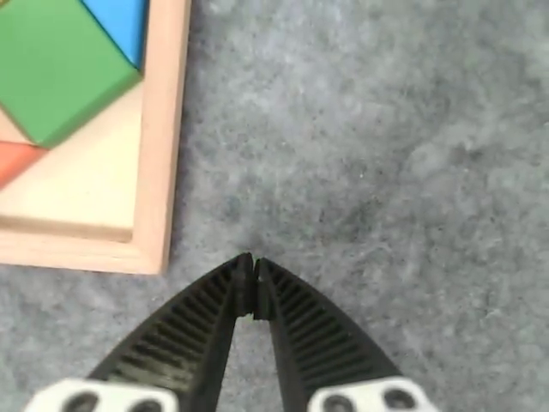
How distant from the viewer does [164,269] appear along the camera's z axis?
0.403 ft

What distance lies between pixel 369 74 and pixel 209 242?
0.077 m

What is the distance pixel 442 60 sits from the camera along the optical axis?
130mm

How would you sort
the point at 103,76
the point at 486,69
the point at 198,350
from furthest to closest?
the point at 486,69 > the point at 103,76 > the point at 198,350

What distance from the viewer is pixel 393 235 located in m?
0.134

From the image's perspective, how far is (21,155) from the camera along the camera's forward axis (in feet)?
0.370

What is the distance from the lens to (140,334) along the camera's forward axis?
9.1 centimetres

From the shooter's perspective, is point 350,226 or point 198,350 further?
point 350,226

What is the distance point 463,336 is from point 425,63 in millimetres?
96

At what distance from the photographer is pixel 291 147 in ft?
0.426

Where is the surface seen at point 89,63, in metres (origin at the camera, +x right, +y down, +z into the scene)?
(-0.055, -0.040, 0.110)

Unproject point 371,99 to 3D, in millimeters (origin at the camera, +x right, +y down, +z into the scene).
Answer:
(30, -36, 130)

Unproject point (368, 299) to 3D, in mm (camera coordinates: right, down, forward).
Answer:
(30, 32, 135)

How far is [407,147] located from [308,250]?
49 mm

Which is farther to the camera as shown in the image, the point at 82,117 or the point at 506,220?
the point at 506,220

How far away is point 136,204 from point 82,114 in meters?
0.030

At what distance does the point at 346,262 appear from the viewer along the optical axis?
0.133m

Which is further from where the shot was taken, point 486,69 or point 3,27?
point 486,69

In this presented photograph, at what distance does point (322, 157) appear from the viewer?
131 mm

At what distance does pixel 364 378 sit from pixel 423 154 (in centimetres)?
8.1

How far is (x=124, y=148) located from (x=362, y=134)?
77mm

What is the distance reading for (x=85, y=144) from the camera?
0.121m

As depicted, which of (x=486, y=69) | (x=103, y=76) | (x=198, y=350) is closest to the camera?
(x=198, y=350)
